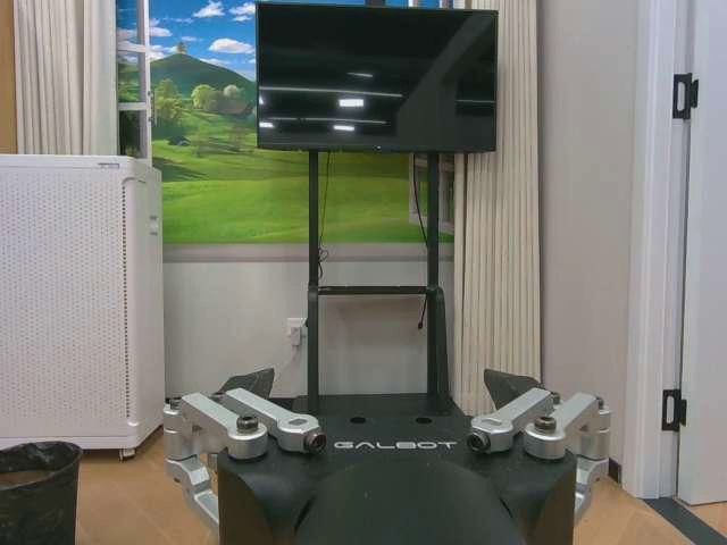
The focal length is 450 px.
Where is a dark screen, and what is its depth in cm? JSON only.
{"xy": [375, 76], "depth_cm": 176.7}
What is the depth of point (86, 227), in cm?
149.1
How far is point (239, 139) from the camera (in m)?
2.00
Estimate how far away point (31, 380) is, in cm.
151.1
